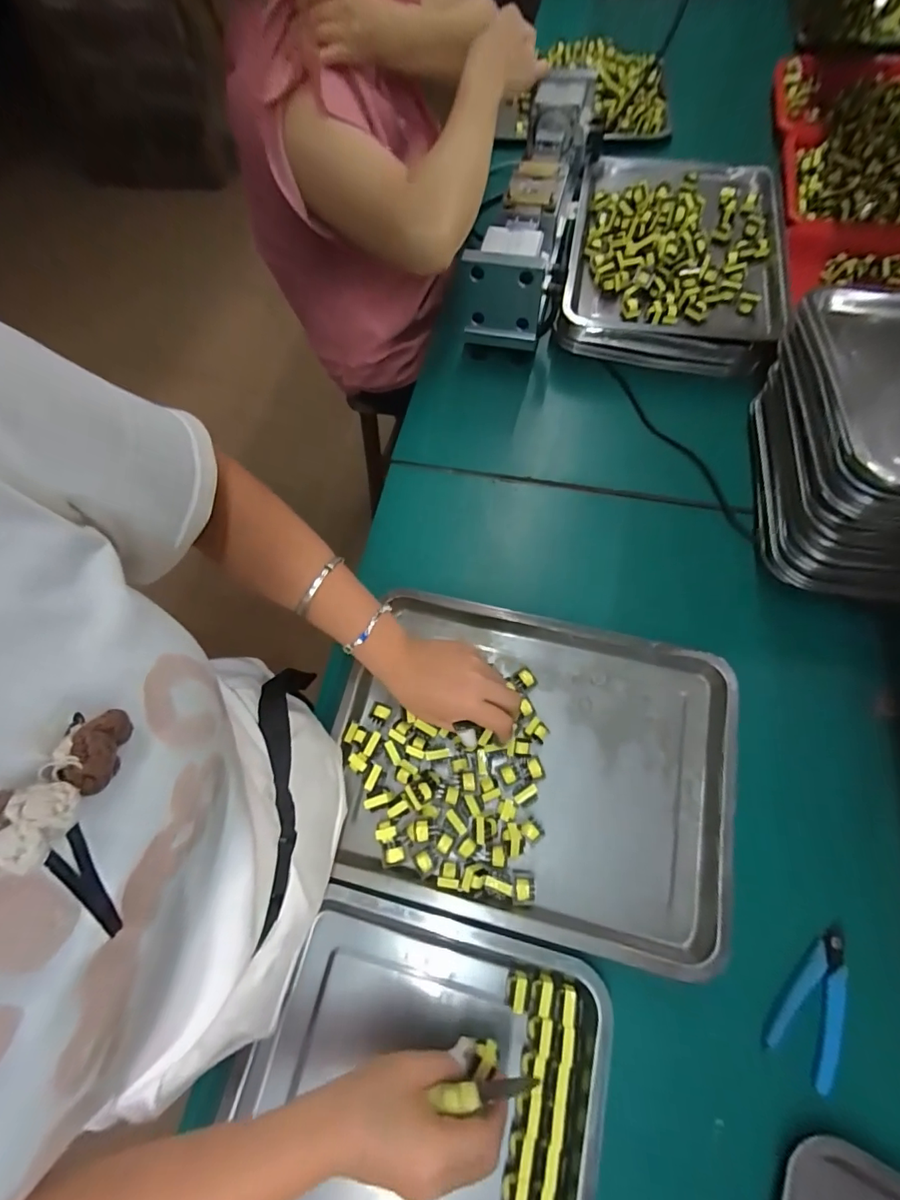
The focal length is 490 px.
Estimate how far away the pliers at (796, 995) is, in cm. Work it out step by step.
Edge pixels: (841, 930), (812, 1080)
Actual span across the line of sight ≈ 12.8 cm
Apparent span = √((841 − 812)² + (1080 − 930)²) = 153 px
Distance = focal length × actual span / apparent span = 490 × 12.8 / 153 = 41.0 cm
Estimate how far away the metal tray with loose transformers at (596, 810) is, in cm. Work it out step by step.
Edge pixels: (351, 779), (733, 861)
Actual span across the line of sight ≈ 39.1 cm
Apparent span = √((733 − 351)² + (861 − 779)²) = 391 px
Distance = focal length × actual span / apparent span = 490 × 39.1 / 391 = 49.0 cm
